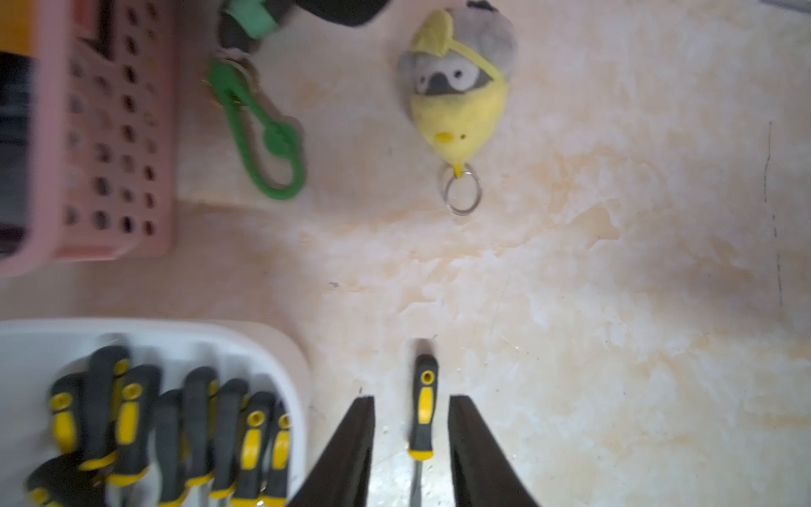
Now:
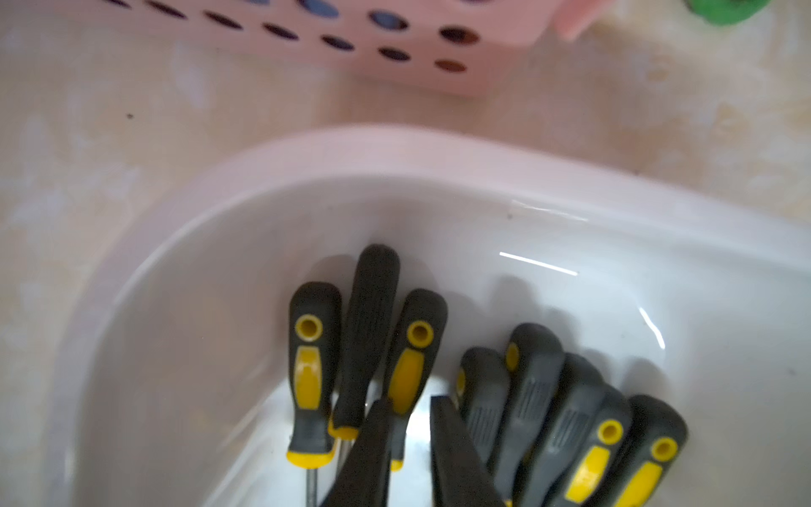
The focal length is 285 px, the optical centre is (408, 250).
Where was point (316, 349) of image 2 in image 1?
[69, 412]
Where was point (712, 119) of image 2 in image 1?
[297, 239]
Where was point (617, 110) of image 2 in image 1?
[247, 244]
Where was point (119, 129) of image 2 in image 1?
out of view
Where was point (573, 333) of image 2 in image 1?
[253, 367]
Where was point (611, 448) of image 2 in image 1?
[264, 429]
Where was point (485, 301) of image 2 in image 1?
[195, 360]
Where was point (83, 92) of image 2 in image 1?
out of view
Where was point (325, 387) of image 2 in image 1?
[78, 437]
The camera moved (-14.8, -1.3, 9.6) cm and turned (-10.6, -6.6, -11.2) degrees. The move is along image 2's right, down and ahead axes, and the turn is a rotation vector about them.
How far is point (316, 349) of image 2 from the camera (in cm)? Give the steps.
Match in image 1: (69, 412)
Lens distortion: small, but non-square pixels can throw off triangulation
Estimated depth ≈ 9.1 cm
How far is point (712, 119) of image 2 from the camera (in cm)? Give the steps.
Match in image 1: (297, 239)
Lens distortion: small
Corrected for the turn = (297, 239) rotated by (10.6, 6.6, 11.2) degrees = (340, 169)
Parallax in x = 340 − 712 = -372 px
Pixels from centre = 340 − 408 = -68 px
Depth = (focal length × move right − pixels from centre × move ahead) / parallax = (285 × (-14.8) − (-68) × 9.6) / (-372) = (-4218 − (-652.8)) / (-372) = -3565.2 / (-372) = 9.6 cm
